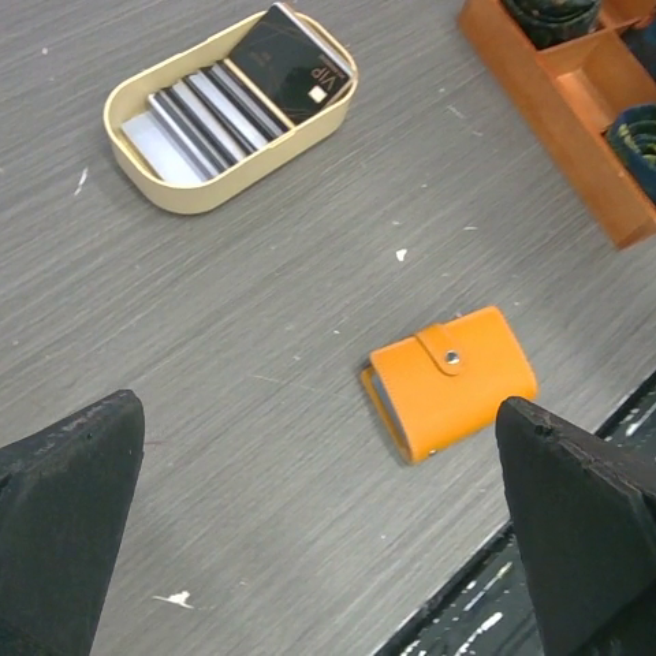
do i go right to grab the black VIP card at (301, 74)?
no
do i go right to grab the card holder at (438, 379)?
yes
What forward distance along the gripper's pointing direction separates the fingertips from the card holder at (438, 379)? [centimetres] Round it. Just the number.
15
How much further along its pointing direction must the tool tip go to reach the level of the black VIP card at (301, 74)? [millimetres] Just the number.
347
